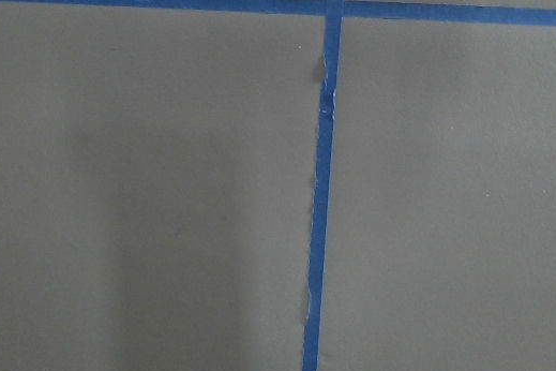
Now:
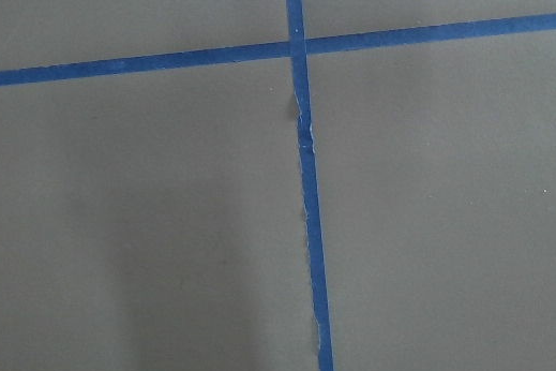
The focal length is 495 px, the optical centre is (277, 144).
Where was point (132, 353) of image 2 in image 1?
[117, 295]
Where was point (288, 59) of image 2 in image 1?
[322, 18]
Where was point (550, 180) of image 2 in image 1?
out of view
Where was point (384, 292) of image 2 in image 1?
[382, 272]
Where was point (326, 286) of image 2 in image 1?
[324, 258]
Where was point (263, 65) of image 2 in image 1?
[295, 21]
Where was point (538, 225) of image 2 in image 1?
[551, 228]
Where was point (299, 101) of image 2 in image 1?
[327, 64]
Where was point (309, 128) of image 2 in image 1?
[332, 93]
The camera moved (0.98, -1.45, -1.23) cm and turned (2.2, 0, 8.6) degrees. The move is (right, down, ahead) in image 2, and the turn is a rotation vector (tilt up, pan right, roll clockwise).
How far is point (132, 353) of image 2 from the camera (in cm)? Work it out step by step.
Match in image 1: (117, 295)
Lens distortion: small
With the camera's turn undone = (117, 295) rotated by (-2.2, 0, -8.6) degrees = (141, 339)
Parallax in y = 339 - 353 = -14 px
Pixels from centre = 339 - 144 = 195 px
Depth = (focal length * move down - pixels from centre * move ahead) / parallax = (495 * (-1.45) - 195 * (-1.23)) / (-14) = (-717.75 - (-239.85)) / (-14) = -477.9 / (-14) = 34.1 cm
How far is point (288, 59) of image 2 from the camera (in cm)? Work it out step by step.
Match in image 1: (322, 18)
Lens distortion: small
With the camera's turn undone = (322, 18) rotated by (-2.2, 0, -8.6) degrees = (304, 33)
Parallax in y = 33 - 59 = -26 px
Pixels from centre = 33 - 144 = -111 px
Depth = (focal length * move down - pixels from centre * move ahead) / parallax = (495 * (-1.45) - (-111) * (-1.23)) / (-26) = (-717.75 - 136.53) / (-26) = -854.28 / (-26) = 32.9 cm
